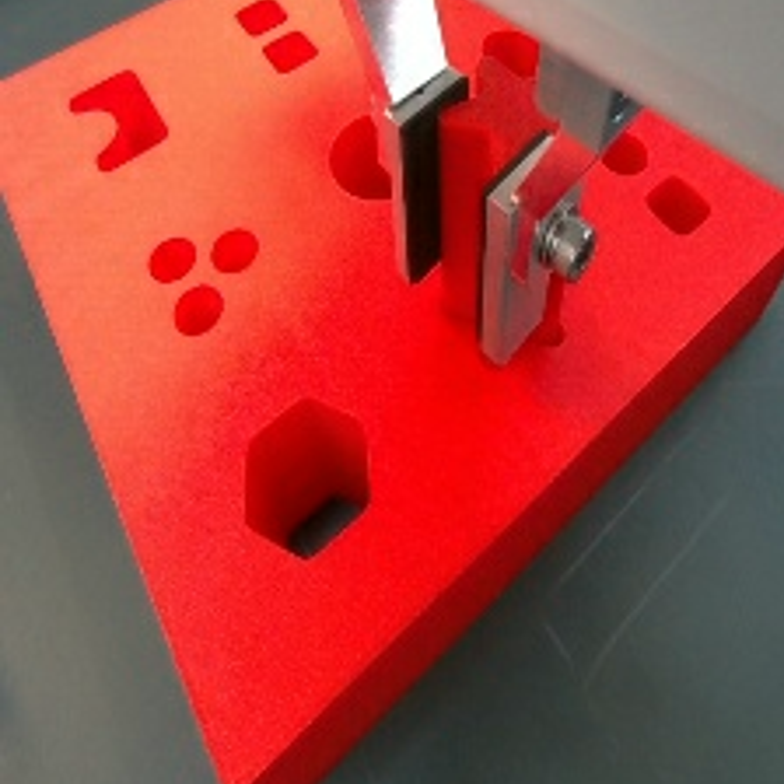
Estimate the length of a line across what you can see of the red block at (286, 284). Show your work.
Real span: about 24.1 cm
Edge pixels: (51, 62), (552, 535)
Span in pixels = sqrt((552 - 51)^2 + (535 - 62)^2) = 689 px
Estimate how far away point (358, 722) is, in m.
0.151
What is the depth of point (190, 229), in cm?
18.4
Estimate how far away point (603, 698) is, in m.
0.172
